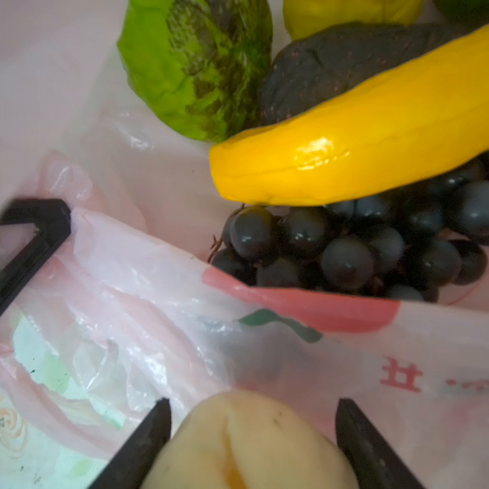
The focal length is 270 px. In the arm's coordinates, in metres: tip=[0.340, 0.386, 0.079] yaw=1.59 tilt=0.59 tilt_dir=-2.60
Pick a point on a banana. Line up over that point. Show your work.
Banana: at (422, 127)
Spot straight below the gripper: (251, 416)
Gap right in the picture ≈ 0.054 m
Gap up in the picture ≈ 0.085 m
Picture right, in the arm's axes = (cos(yaw), sin(yaw)) = (cos(1.59), sin(1.59)) = (-0.019, 1.000)
Picture up, in the arm's axes = (-sin(yaw), cos(yaw)) = (-1.000, -0.019)
Move = gap right * picture right + gap up * picture up = 0.054 * (-0.019, 1.000) + 0.085 * (-1.000, -0.019) = (-0.086, 0.052) m
Goal = tip + move = (0.340, 0.386) + (-0.086, 0.052) = (0.254, 0.438) m
Distance to move = sqrt((-0.086)^2 + 0.052^2) = 0.100 m
Lined up before moving (within 0.02 m)? 0.100 >= 0.02, so no
